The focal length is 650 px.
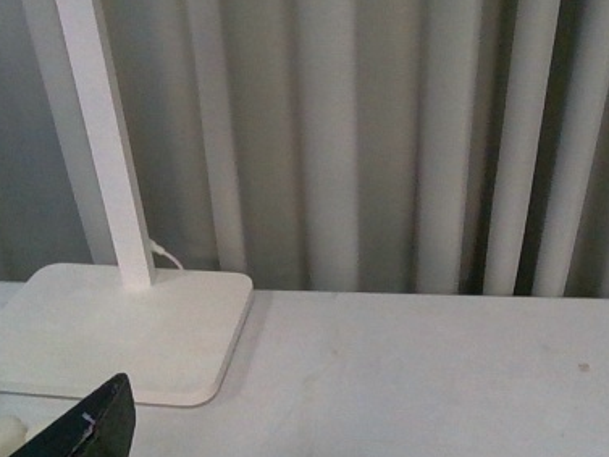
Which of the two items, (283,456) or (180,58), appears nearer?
(283,456)

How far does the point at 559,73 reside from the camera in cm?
51.7

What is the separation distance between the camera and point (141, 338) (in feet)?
1.686

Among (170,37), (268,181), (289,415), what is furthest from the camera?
(268,181)

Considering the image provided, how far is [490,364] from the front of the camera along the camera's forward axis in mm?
498

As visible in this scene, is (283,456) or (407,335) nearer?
(283,456)

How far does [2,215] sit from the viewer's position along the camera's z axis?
0.683 metres

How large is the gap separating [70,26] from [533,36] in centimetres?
33.6

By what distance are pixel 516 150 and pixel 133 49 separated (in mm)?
343

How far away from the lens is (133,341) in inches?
20.16

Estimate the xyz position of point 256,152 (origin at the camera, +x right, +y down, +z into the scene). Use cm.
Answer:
(-4.4, -7.0, 60.2)

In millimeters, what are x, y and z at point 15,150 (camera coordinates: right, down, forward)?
(-282, -76, 641)

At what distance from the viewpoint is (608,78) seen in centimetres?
48.4

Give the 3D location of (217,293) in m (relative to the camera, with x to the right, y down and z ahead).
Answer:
(-0.076, 0.057, 0.568)

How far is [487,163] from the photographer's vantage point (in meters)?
0.574

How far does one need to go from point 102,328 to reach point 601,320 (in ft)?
1.380

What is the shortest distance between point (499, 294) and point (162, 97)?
0.365 m

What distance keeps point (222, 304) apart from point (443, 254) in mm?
211

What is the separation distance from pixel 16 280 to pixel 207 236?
232mm

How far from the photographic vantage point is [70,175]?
61.6 centimetres

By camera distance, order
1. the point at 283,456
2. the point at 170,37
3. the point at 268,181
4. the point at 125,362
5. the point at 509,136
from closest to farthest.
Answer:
the point at 283,456 < the point at 125,362 < the point at 509,136 < the point at 170,37 < the point at 268,181

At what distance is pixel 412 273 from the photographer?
25.55 inches

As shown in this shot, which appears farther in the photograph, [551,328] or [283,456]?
[551,328]
